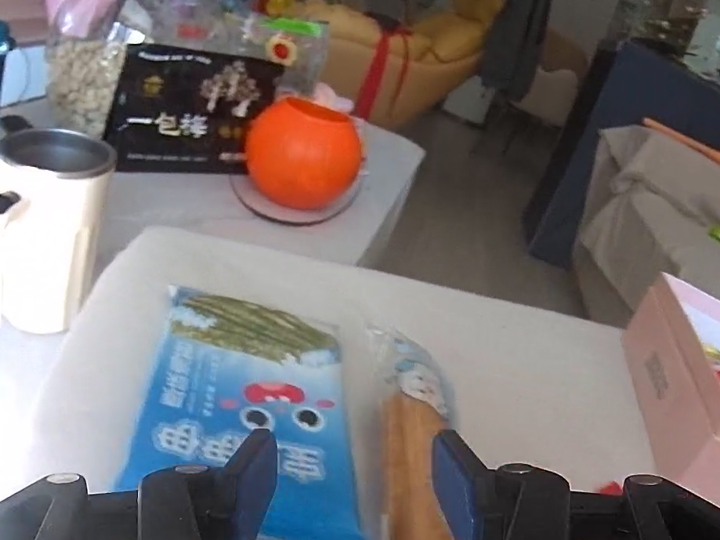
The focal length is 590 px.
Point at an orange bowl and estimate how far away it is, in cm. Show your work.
Location: (303, 150)
Edges: (246, 135), (357, 176)
Span in pixels = sqrt((357 - 246)^2 + (176 - 135)^2) = 118 px
Actual span: about 15.2 cm
Depth = focal length * actual span / span in pixels = 590 * 15.2 / 118 = 76.0 cm
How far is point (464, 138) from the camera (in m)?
3.602
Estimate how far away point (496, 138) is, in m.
3.876
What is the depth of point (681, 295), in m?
0.426
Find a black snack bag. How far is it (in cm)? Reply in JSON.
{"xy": [182, 114], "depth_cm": 71.2}
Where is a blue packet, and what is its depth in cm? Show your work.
Location: (238, 365)
Edges: (150, 386), (349, 446)
Span in pixels = sqrt((349 - 150)^2 + (446 - 386)^2) = 208 px
Actual span: about 8.4 cm
Depth = focal length * actual span / span in pixels = 590 * 8.4 / 208 = 23.8 cm
